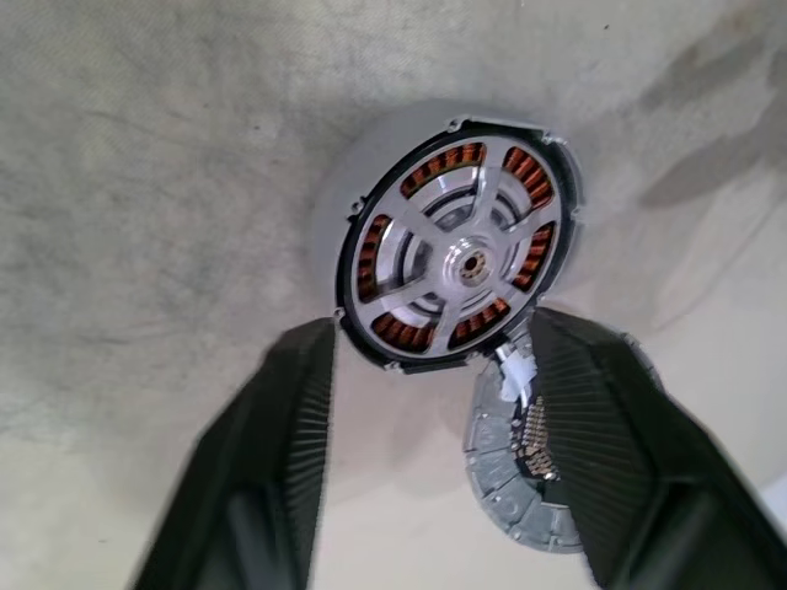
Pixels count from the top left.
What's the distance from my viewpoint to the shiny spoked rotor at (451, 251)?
14.5 cm or so.

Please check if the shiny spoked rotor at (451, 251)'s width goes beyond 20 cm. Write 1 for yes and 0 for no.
0

